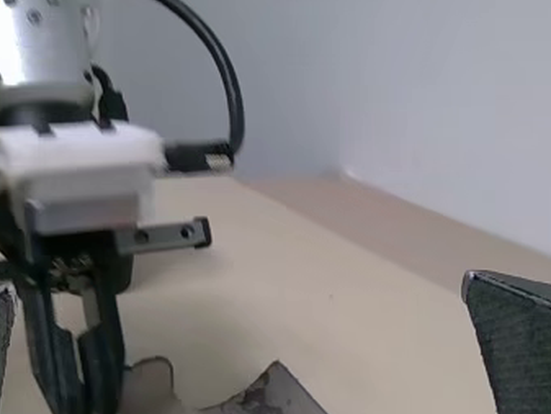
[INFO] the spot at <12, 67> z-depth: 239 mm
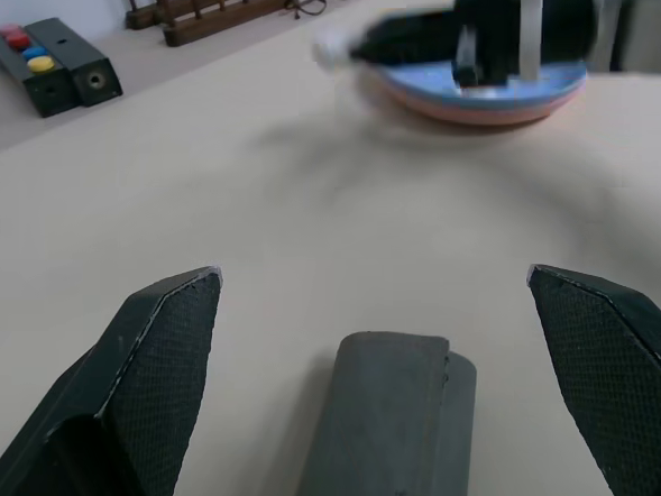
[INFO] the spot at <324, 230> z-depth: 290 mm
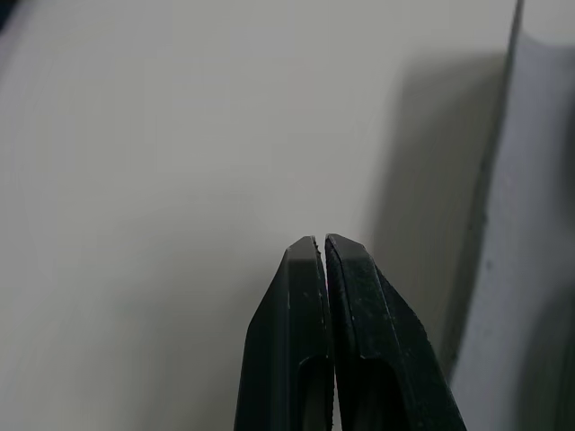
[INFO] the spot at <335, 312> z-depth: 75 mm
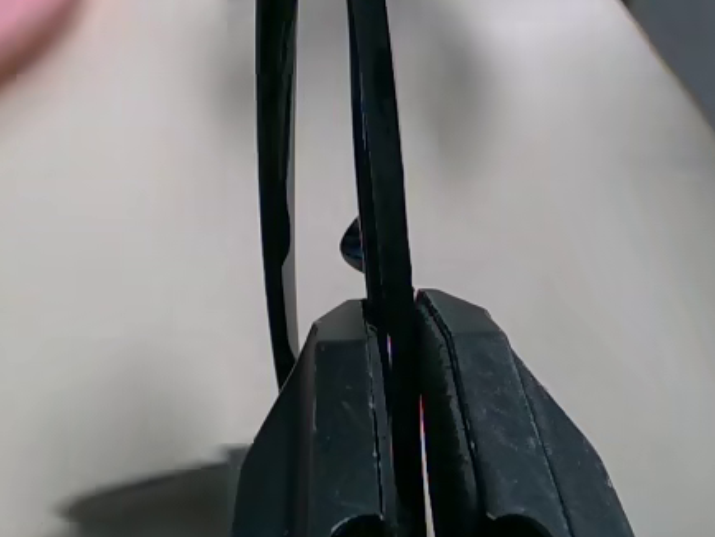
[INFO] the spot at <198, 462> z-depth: 181 mm
